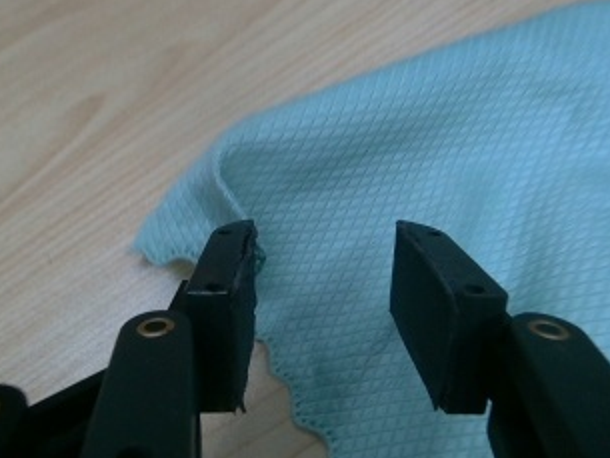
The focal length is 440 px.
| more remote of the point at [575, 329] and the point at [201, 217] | point at [201, 217] |
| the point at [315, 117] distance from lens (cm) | 11.7 |
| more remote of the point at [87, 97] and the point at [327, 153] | point at [87, 97] |
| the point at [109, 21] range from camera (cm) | 17.1 |
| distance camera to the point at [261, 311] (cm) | 10.6 |
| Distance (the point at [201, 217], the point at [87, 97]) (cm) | 7.9 |
